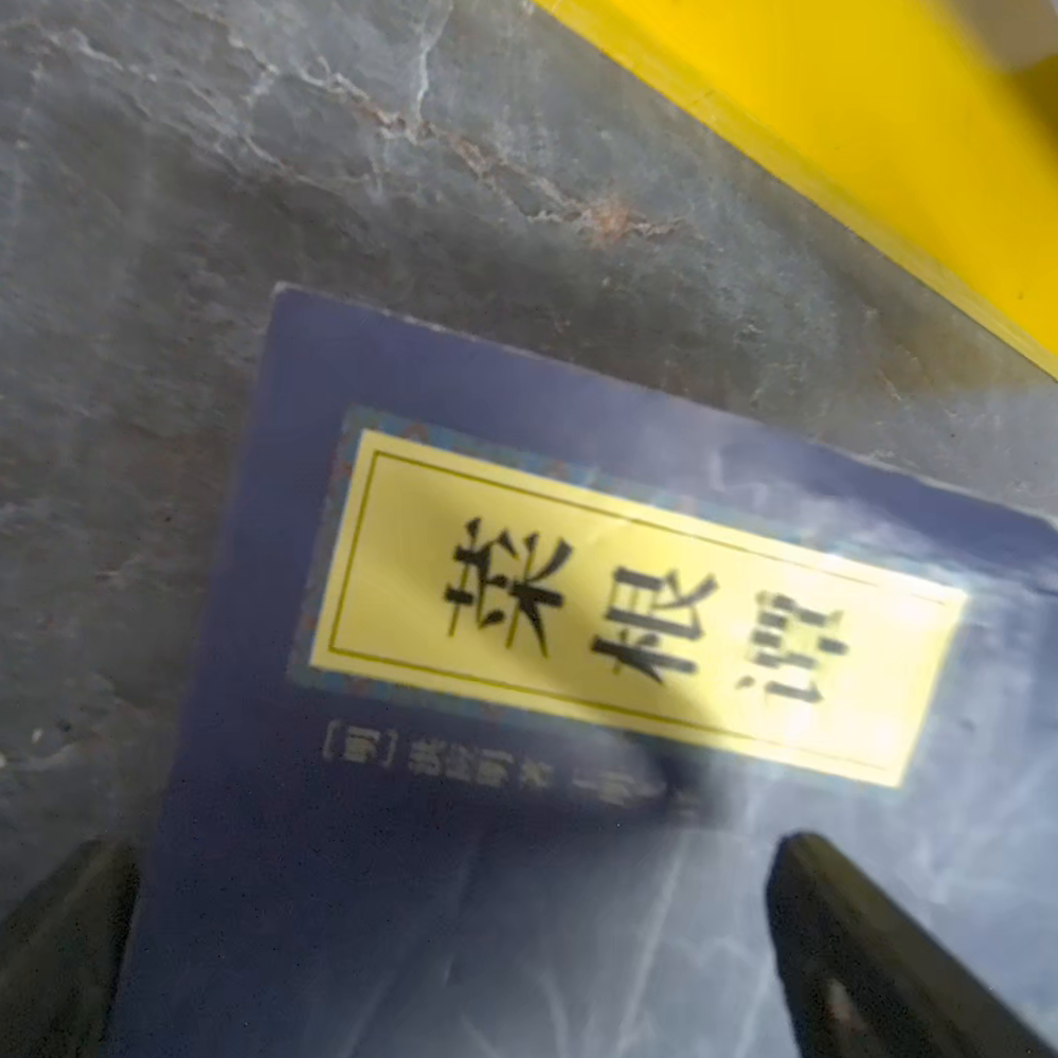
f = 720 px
- Please work out how wide the yellow label is. Answer in centimeters.
= 2.9
- i need the depth for the yellow label
Answer in centimeters.
= 9.6
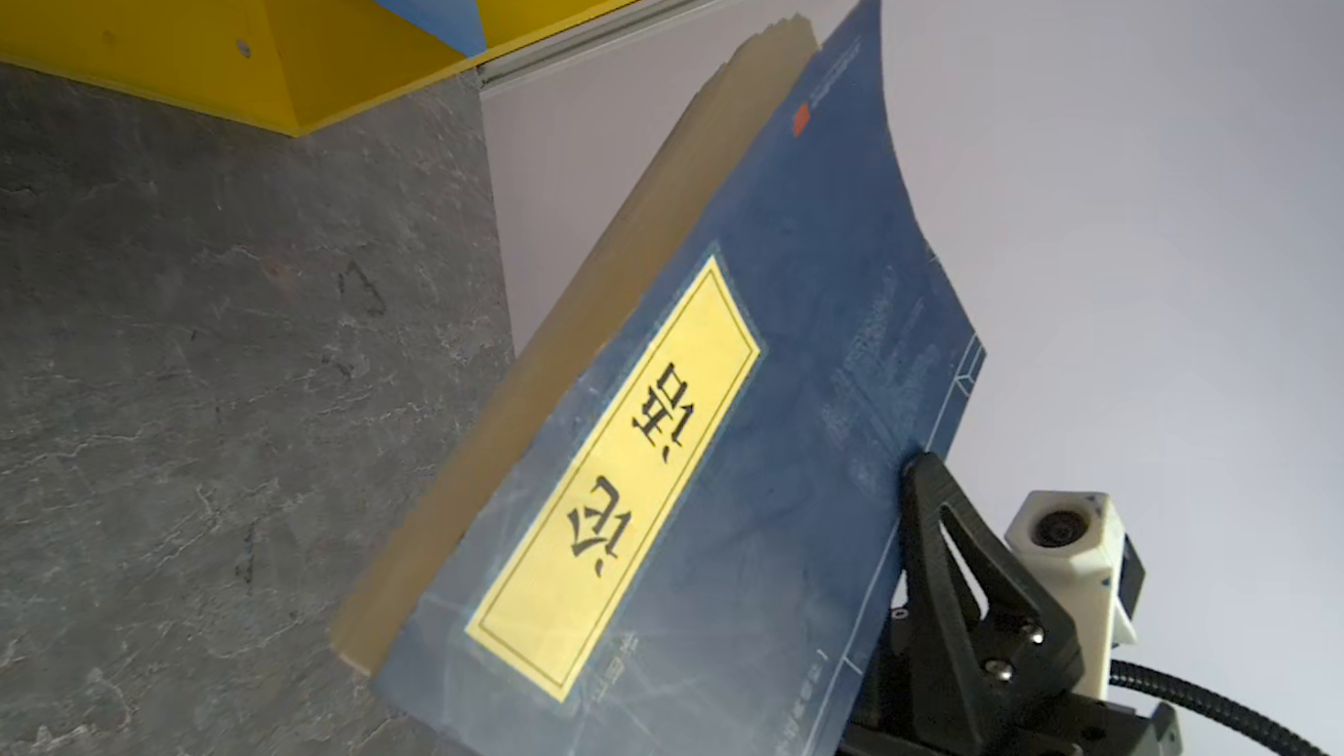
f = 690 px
- i need the depth for the yellow label
Answer in centimeters.
= 13.5
